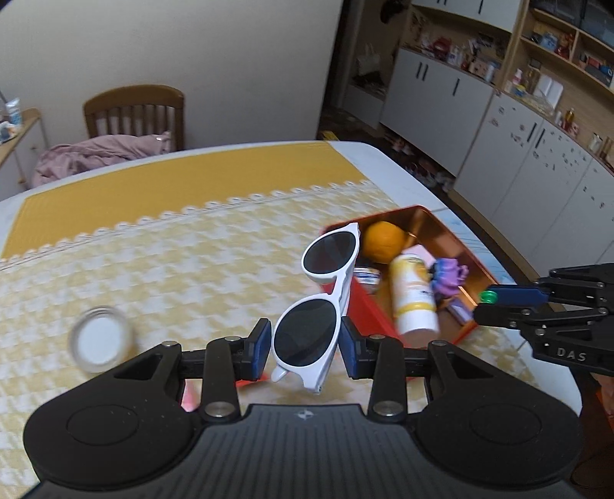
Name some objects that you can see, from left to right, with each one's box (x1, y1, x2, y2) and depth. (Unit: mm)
pink cloth: [32, 132, 171, 187]; 779 mm
wooden chair: [83, 84, 184, 150]; 866 mm
red box: [323, 206, 497, 343]; 261 mm
orange fruit: [361, 221, 407, 264]; 340 mm
white cabinet: [381, 50, 492, 175]; 1885 mm
white plastic bottle: [389, 254, 439, 348]; 279 mm
purple toy: [431, 258, 469, 301]; 316 mm
white cabinet: [454, 93, 543, 220]; 1450 mm

